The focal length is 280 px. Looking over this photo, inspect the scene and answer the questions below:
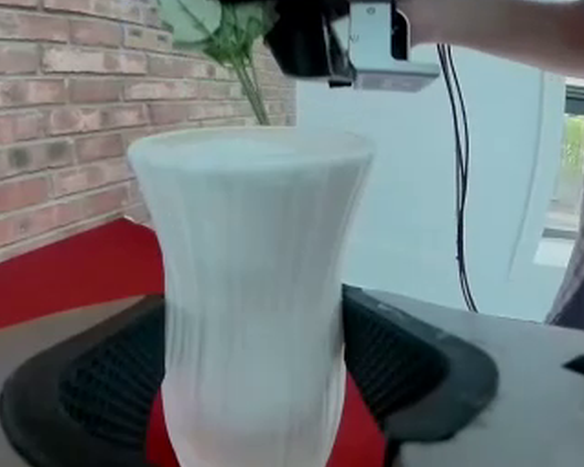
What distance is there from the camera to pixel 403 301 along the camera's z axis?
91 millimetres

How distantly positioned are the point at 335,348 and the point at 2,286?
1.587ft

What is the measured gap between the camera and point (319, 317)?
0.090 metres

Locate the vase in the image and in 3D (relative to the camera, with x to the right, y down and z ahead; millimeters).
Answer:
[251,321], at (-11, 25, 80)

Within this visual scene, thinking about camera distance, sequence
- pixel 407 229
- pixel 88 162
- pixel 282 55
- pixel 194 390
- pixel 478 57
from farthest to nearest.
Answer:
pixel 407 229 → pixel 478 57 → pixel 88 162 → pixel 282 55 → pixel 194 390

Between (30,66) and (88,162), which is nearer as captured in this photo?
(30,66)

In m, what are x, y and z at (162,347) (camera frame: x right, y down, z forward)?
(-0.043, 0.041, 0.090)

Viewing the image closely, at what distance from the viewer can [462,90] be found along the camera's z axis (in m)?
0.978

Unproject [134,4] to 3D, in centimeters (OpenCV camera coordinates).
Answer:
(-33.0, -47.7, 39.7)

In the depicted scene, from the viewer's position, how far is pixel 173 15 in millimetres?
148

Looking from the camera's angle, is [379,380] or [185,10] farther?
[185,10]

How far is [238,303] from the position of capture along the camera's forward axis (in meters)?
0.076

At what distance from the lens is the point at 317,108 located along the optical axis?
3.903 ft

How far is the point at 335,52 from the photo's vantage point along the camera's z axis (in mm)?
189

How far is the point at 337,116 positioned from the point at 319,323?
48.73 inches

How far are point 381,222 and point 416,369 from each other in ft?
4.338

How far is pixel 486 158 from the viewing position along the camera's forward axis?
1062 mm

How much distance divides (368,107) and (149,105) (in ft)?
3.067
